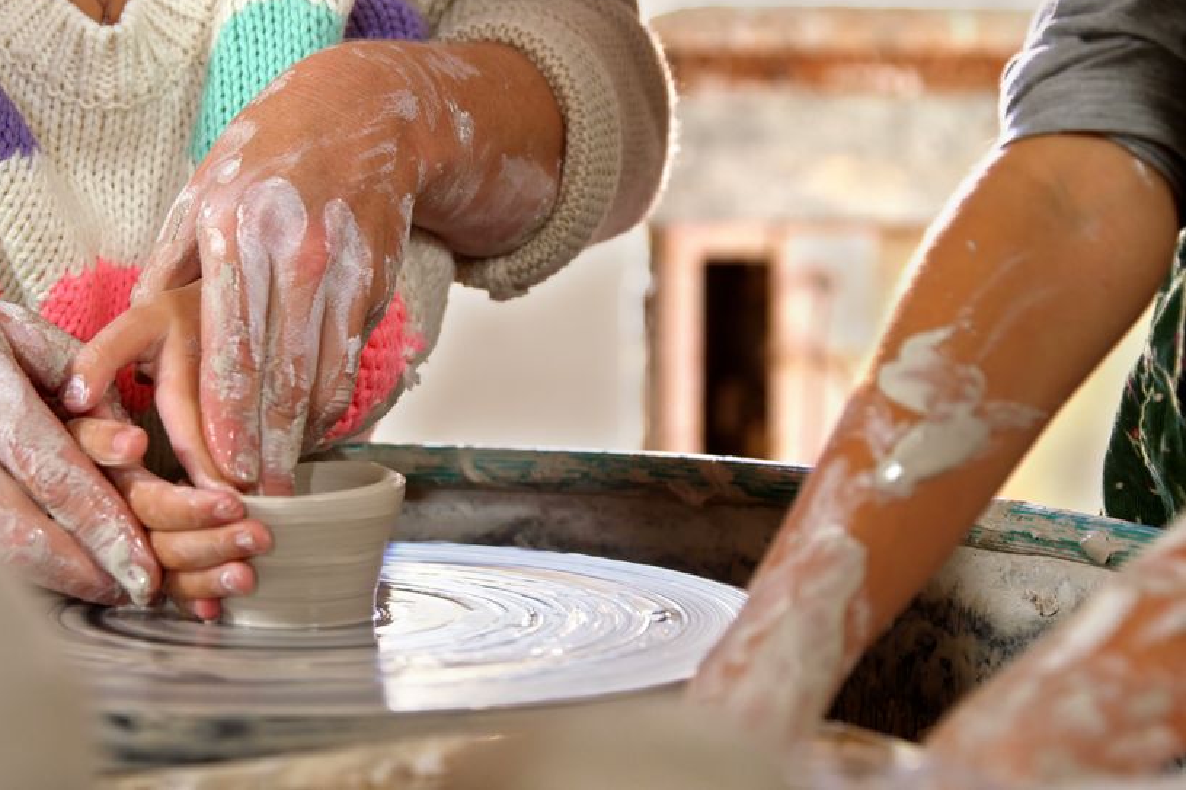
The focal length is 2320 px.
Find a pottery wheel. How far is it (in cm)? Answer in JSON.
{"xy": [395, 656], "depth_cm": 98.1}
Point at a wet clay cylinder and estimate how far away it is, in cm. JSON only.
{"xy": [322, 547], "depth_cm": 102.4}
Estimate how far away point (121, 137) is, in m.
1.263
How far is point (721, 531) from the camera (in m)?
1.261
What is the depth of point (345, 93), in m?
1.140
